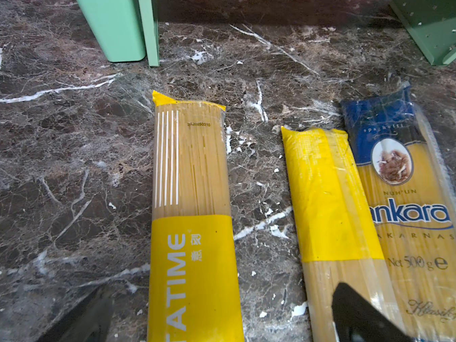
Q: Would tapping the green cup at x=107, y=16 from the left move it closer to the middle of the image?
(1) yes
(2) no
A: 1
Q: Suppose someone rolled the Ankara packet at x=411, y=216 directly at the plain yellow-banded packet at x=328, y=198. Would it head toward the right or left of the photo?
(1) left
(2) right
A: 1
Q: If we want the Ankara packet at x=411, y=216 and the STATIME packet at x=190, y=180 less likely to touch, which way should the STATIME packet at x=190, y=180 be nudged sideways in the picture, left or right?
(1) left
(2) right
A: 1
Q: Viewing this photo on a small screen that starts at the top and scrolls down, which of the Ankara packet at x=411, y=216 or the green cup at x=107, y=16 comes into view last?
(1) the green cup
(2) the Ankara packet
A: 2
Q: Is this statement true or false: the green cup at x=107, y=16 is not to the left of the plain yellow-banded packet at x=328, y=198?
(1) false
(2) true
A: 1
